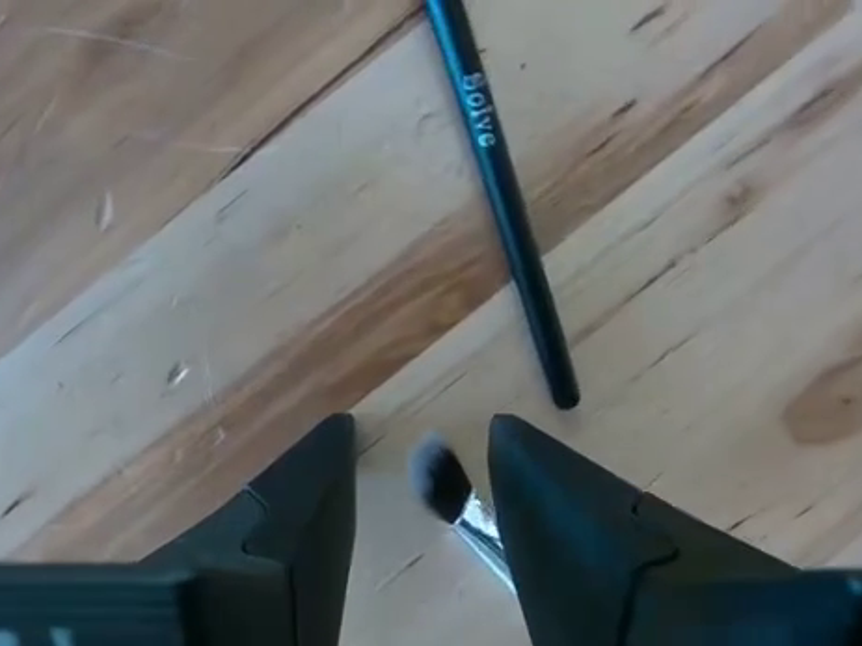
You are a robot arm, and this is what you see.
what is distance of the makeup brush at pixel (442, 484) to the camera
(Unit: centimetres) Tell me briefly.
Approximately 11.1 centimeters.
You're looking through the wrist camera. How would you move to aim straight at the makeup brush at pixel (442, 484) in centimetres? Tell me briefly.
Shift it 0.2 centimeters right and 0.7 centimeters down.
